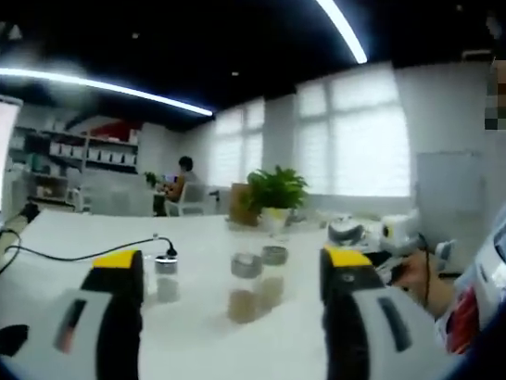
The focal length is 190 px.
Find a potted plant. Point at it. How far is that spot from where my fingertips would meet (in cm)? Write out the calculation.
Where the fingertips would meet: at (228, 240), depth ≈ 12.4 cm
Potted plant: at (275, 194), depth ≈ 101.9 cm
Ahead = object depth - fingertip depth = 101.9 - 12.4 = 89.5 cm
Right of the fingertips ≈ 23.6 cm
Down from the fingertips ≈ 10.0 cm
Straight-line distance = √(ahead² + right² + down²) = √(89.5² + 23.6² + 10.0²) = 93.1 cm
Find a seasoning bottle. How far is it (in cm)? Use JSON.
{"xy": [246, 265], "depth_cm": 27.1}
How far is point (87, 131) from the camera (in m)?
3.883
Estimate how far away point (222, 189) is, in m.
3.997
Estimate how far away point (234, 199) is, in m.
1.224
